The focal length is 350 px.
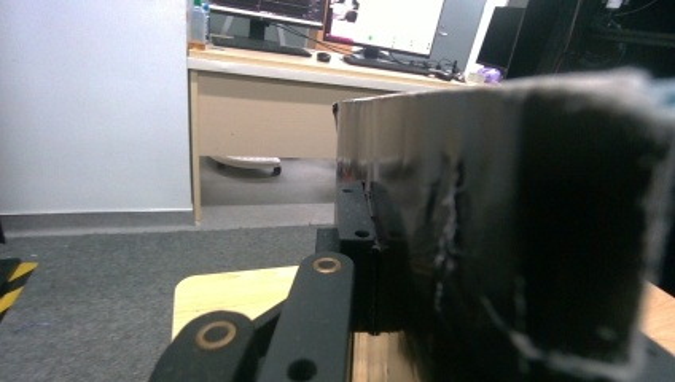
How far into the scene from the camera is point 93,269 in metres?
1.233

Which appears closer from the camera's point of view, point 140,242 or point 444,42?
point 140,242

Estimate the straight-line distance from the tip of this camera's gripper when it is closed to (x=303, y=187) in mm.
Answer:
1959

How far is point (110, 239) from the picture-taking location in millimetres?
1384

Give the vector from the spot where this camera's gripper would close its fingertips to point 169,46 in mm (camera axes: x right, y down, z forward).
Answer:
(-599, -511, 1085)

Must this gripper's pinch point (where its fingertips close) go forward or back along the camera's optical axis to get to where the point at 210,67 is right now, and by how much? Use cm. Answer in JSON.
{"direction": "forward", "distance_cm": 116.1}

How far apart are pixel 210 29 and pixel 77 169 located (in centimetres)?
97.7

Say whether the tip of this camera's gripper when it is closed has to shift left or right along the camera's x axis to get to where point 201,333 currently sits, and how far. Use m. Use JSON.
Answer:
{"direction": "left", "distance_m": 0.032}

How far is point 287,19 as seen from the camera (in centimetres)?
166.5

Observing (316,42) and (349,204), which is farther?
(316,42)

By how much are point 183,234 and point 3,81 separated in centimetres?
77.5

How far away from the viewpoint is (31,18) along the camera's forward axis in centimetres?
104.6

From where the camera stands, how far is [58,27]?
1.076 metres

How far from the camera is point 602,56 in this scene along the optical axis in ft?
4.379

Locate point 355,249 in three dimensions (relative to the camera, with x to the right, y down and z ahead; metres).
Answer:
(0.004, 0.014, 0.086)

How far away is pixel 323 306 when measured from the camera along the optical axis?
6.1 centimetres

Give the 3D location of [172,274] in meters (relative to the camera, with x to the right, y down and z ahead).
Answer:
(-0.613, 0.310, 1.275)

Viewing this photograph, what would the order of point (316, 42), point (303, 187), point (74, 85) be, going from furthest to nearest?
point (303, 187) > point (316, 42) > point (74, 85)

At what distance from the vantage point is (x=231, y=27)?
183.8cm

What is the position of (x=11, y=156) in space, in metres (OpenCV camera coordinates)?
(-1.151, -0.121, 1.210)

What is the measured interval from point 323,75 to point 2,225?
133.5cm

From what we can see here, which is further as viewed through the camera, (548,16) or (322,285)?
(548,16)

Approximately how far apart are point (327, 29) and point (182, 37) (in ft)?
2.525

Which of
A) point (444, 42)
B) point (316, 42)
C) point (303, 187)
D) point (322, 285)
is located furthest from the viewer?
point (444, 42)

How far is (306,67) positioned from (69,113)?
2.871 feet

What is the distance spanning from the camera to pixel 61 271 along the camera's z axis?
47.43 inches

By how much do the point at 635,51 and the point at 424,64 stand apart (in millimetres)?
935
